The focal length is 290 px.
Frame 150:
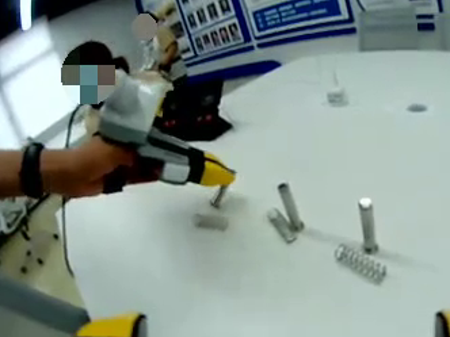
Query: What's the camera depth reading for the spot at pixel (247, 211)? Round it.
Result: roughly 37 cm
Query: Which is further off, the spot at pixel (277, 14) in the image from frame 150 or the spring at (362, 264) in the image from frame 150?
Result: the spot at pixel (277, 14) in the image from frame 150
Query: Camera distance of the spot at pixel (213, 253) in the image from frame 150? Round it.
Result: roughly 32 cm
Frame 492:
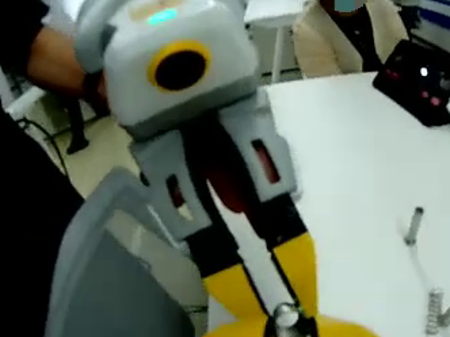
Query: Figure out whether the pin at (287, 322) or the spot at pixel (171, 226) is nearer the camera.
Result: the pin at (287, 322)
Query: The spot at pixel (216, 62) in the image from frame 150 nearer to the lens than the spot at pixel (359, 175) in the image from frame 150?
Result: no
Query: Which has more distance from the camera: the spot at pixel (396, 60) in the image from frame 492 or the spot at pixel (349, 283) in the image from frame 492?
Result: the spot at pixel (396, 60) in the image from frame 492
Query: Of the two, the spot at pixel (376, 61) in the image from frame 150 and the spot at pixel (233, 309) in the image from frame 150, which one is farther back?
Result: the spot at pixel (376, 61) in the image from frame 150
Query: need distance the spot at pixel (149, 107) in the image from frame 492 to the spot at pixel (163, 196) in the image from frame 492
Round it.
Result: roughly 5 cm
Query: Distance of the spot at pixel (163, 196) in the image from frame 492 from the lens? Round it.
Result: roughly 14 cm
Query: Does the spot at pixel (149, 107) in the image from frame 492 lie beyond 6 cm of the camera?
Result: yes
